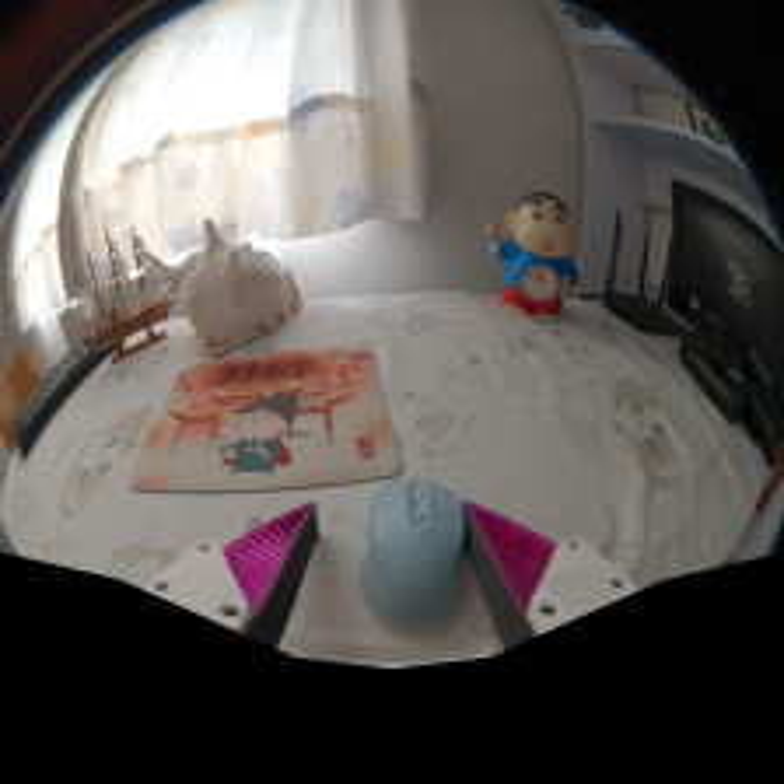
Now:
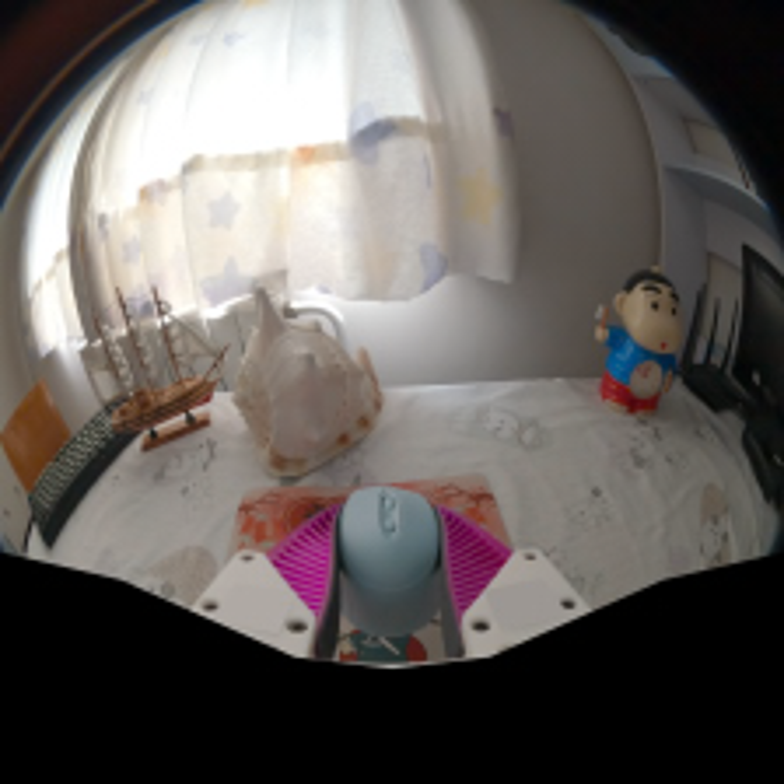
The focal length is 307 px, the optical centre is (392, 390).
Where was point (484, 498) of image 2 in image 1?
[364, 357]
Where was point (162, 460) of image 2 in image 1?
[126, 365]
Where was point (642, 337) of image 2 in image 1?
[528, 243]
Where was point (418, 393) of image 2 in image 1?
[330, 302]
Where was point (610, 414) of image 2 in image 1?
[506, 315]
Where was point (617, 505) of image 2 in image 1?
[497, 371]
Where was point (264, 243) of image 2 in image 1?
[219, 201]
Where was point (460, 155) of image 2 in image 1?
[382, 120]
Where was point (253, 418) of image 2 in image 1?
[196, 313]
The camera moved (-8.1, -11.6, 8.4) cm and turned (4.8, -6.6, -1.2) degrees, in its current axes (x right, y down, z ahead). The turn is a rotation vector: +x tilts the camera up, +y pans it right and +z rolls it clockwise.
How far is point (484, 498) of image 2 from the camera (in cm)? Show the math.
Match in image 1: (364, 357)
Lens distortion: too large to triangulate
Estimated depth ≈ 28.2 cm
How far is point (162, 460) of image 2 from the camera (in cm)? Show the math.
Match in image 1: (126, 365)
Lens distortion: too large to triangulate
Estimated depth ≈ 32.8 cm
